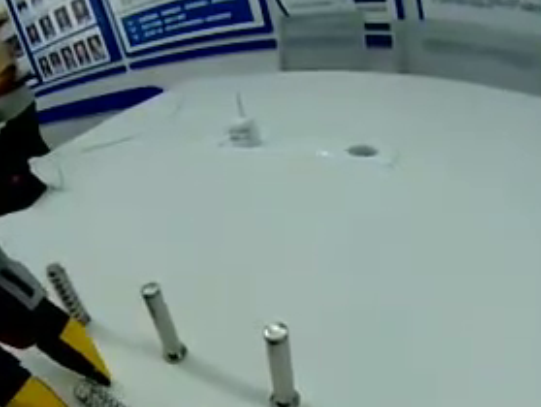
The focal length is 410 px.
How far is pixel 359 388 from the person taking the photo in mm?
213

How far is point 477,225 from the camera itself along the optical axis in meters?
0.352

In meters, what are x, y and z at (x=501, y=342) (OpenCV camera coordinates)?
(0.158, 0.076, 0.230)

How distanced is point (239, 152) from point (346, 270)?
1.016 ft

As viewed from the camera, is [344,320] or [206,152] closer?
[344,320]

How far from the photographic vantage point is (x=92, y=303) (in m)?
0.313

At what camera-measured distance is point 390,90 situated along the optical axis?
2.742 feet

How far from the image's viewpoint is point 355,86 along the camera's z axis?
892mm

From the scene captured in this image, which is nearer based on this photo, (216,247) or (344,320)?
(344,320)

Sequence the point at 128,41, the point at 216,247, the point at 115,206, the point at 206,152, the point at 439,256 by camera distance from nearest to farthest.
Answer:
the point at 439,256, the point at 216,247, the point at 115,206, the point at 206,152, the point at 128,41

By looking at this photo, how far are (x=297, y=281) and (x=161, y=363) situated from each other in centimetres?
11.9

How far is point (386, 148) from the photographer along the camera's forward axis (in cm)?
53.1

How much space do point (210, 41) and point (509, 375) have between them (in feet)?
8.519

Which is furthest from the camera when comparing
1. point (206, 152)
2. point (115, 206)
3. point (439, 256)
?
point (206, 152)

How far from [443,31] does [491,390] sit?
0.955m

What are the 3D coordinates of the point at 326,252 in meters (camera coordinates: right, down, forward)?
(0.047, 0.039, 0.335)

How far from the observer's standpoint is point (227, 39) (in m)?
2.431

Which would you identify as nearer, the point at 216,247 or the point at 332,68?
the point at 216,247

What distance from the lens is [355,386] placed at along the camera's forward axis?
0.703 feet

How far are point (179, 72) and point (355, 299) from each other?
269.9 cm

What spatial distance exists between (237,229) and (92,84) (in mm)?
3218

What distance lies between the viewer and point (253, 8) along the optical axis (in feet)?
7.354

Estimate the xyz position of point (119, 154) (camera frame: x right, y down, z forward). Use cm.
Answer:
(-25.9, -9.6, 68.8)
